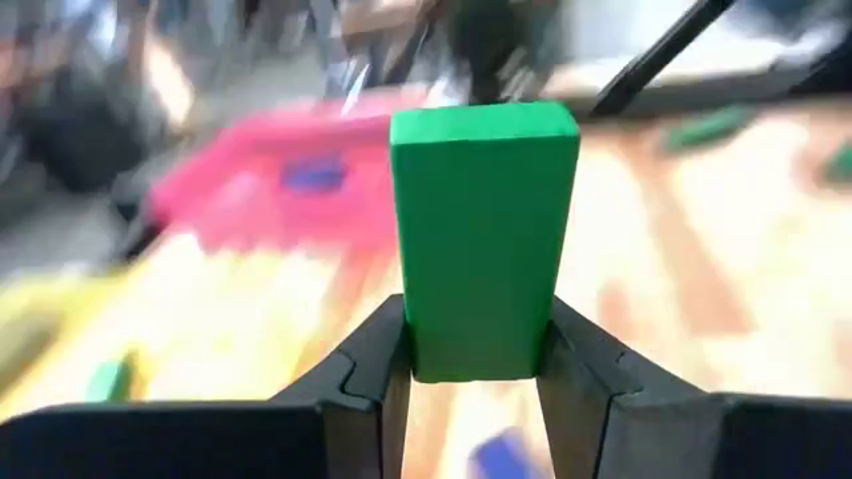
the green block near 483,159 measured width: 29 mm
